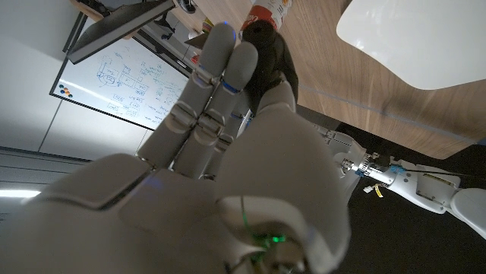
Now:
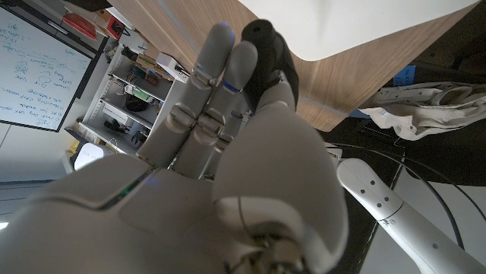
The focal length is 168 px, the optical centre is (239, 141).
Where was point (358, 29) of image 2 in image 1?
out of view
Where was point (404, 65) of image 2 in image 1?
out of view
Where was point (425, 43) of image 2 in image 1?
out of view
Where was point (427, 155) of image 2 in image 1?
out of view
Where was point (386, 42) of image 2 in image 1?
out of view
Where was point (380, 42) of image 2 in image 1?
out of view
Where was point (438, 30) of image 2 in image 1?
out of view
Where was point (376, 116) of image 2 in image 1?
out of view
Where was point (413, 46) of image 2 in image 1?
out of view
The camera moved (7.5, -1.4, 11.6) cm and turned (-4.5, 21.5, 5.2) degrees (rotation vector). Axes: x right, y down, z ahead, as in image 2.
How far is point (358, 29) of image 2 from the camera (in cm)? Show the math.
Same point in image 1: out of view, so can't triangulate
Depth by eye ≈ 19.6 cm
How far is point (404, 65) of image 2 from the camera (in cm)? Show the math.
Same point in image 1: out of view, so can't triangulate
Depth by eye ≈ 23.1 cm
